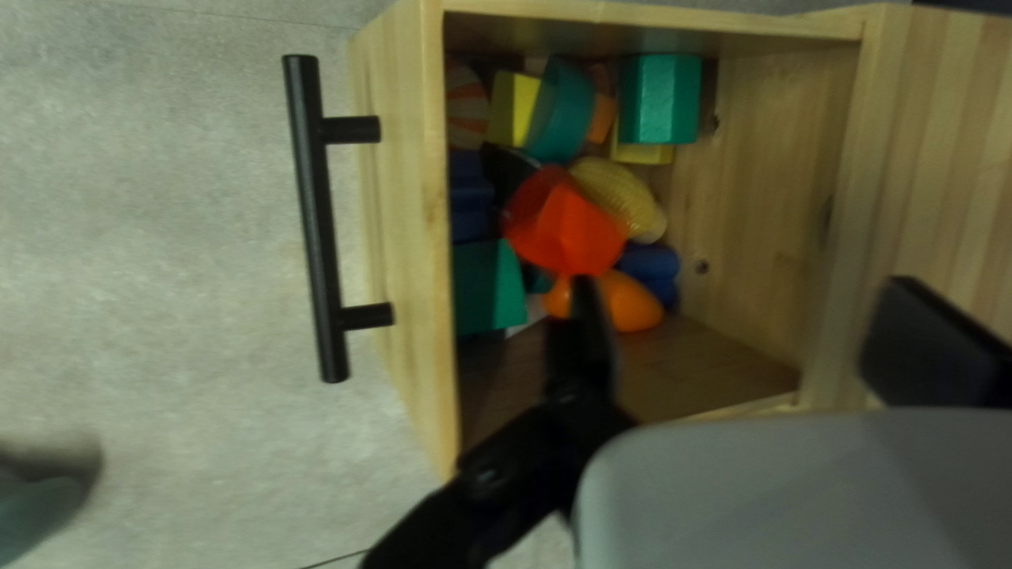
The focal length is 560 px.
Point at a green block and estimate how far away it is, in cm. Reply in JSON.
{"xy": [662, 78], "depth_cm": 26.6}
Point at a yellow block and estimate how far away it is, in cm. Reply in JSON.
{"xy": [514, 86], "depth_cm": 27.4}
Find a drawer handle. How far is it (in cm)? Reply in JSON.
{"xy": [318, 131], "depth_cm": 20.7}
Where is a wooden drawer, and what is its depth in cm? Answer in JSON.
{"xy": [775, 192], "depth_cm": 26.6}
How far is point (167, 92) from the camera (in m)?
0.249
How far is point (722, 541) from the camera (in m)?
0.065
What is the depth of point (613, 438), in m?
0.084
